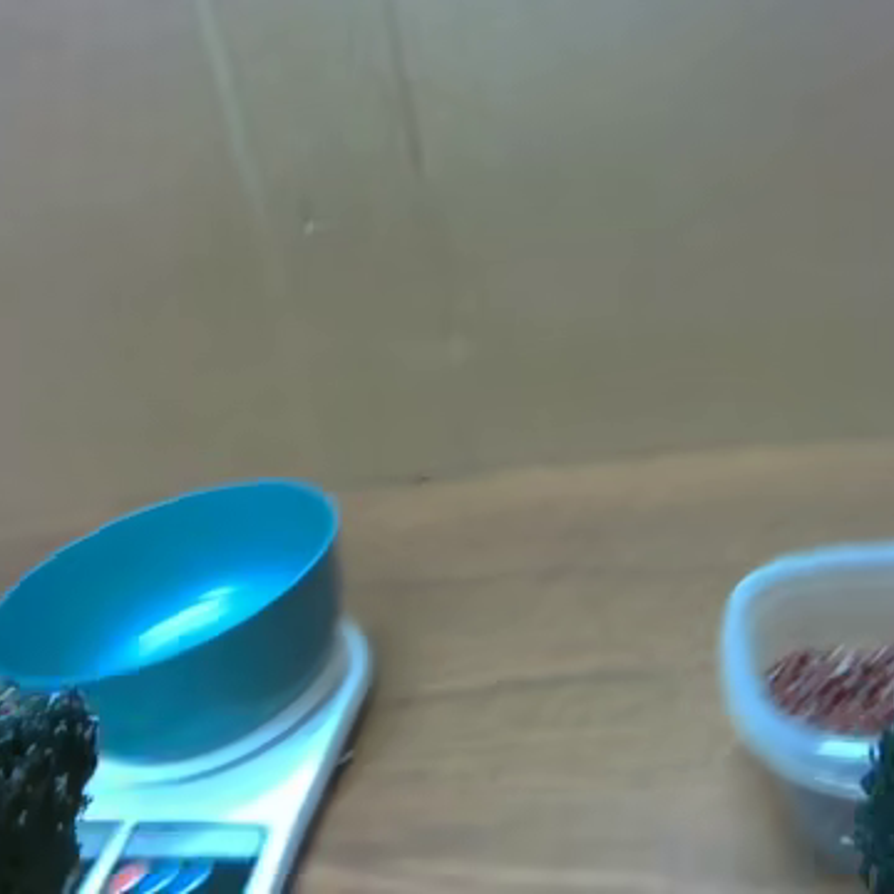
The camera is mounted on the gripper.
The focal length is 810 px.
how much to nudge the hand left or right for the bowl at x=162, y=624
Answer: Estimate: 18.3 cm to the left.
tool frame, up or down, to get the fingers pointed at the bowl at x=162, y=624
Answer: You'd move down.
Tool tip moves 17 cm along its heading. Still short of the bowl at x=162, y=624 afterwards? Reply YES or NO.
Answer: YES
